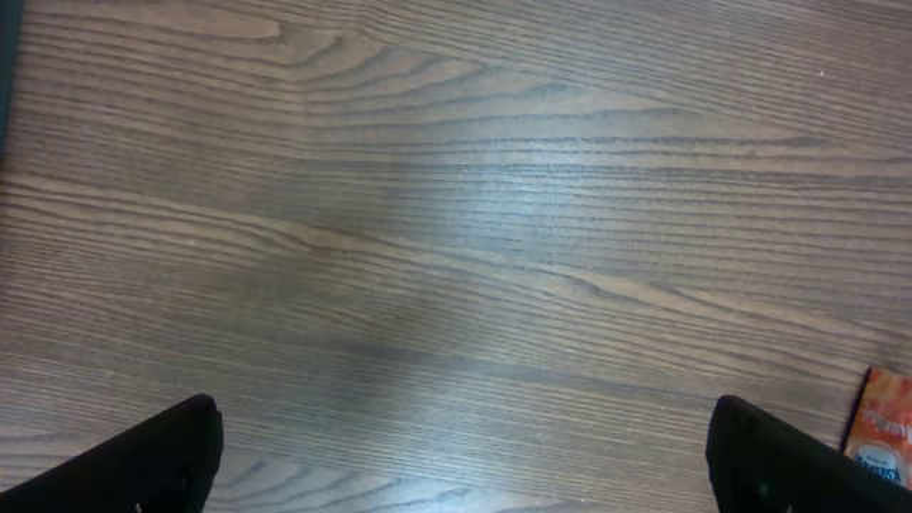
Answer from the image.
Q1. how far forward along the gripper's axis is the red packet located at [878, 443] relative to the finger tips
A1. Close to 15.6 centimetres.

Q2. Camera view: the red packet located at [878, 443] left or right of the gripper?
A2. I'm going with right.

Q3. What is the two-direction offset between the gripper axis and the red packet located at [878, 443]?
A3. Move the gripper 28.8 centimetres to the right and 18.0 centimetres down.

